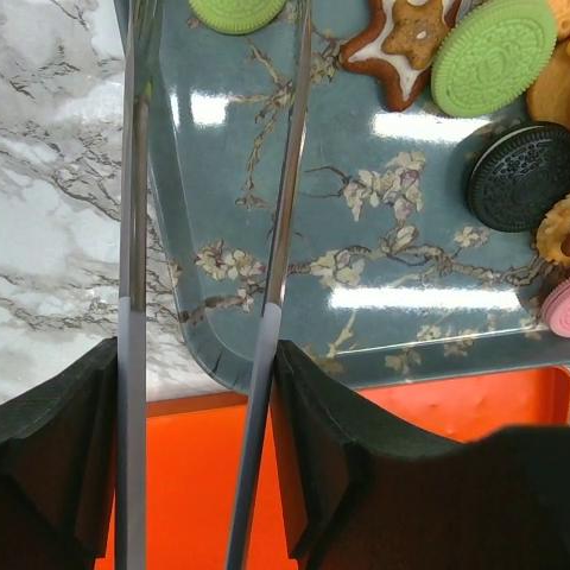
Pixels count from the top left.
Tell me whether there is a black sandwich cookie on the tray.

Yes, there is a black sandwich cookie on the right side of the tray.

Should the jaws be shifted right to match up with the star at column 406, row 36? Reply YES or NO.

YES

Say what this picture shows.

A gripper with two long, thin fingers is held over a floral-patterned tray with assorted cookies on it.

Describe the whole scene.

A blue-grey tray decorated with flowering branches sits on a white marbled surface, with cookies in green, black, pink and brown gathered mostly towards its right side. A bright orange-red tray or container lies along the bottom. The gripper's two long fingers reach up over the left part of the scene from dark mounts.

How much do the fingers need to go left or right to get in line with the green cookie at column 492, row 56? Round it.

right: 4 inches

